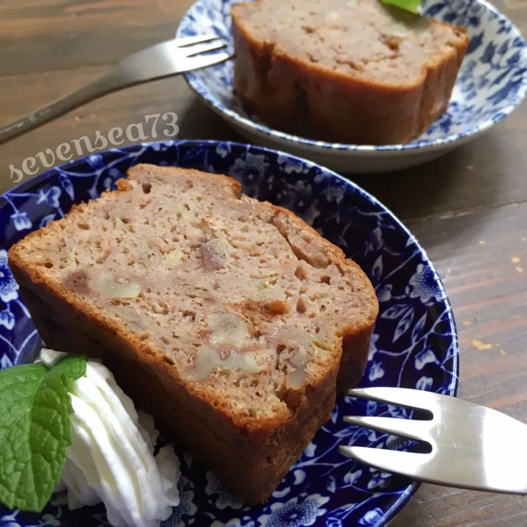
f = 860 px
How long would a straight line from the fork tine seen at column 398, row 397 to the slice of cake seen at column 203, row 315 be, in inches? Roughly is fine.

2 inches.

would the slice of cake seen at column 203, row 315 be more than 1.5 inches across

Yes.

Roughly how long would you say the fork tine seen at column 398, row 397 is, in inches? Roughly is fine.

1 inch.

